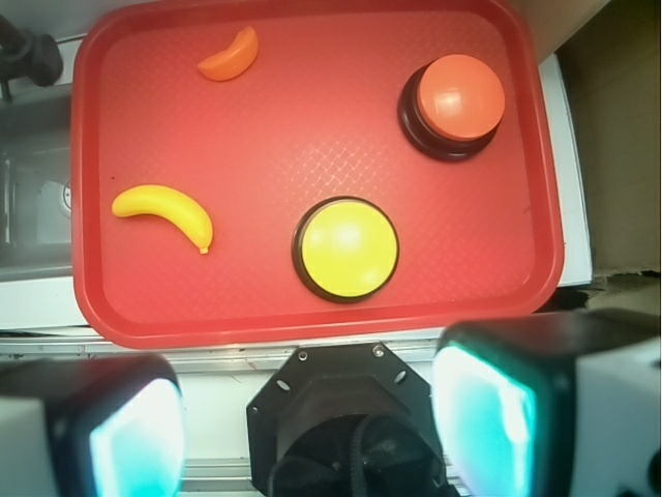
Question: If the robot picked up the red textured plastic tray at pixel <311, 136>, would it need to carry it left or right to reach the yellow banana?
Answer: left

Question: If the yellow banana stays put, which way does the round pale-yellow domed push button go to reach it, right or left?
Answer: left

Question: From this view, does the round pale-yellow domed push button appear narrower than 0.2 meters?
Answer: Yes

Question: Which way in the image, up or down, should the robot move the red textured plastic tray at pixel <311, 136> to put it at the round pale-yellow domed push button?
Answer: down

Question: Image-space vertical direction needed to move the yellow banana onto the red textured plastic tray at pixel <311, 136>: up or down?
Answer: up

